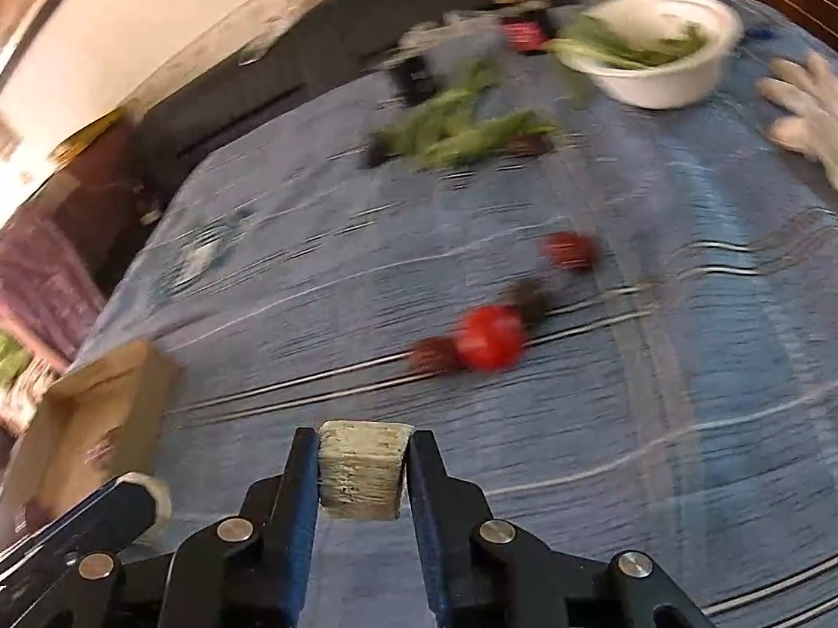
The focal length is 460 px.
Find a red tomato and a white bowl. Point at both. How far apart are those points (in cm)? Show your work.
Red tomato: at (487, 335), depth ≈ 20.2 cm
White bowl: at (650, 14), depth ≈ 26.6 cm
Gap in the image plane ≈ 33.1 cm
Depth gap = 26.6 - 20.2 = 6.4 cm
Straight-line distance = √(gap in the image plane² + depth gap²) = √(33.1² + 6.4²) = 33.7 cm
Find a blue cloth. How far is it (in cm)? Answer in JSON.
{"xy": [738, 403], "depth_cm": 13.6}
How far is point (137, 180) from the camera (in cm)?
164.7
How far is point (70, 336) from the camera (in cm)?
139.9
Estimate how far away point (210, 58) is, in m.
1.467
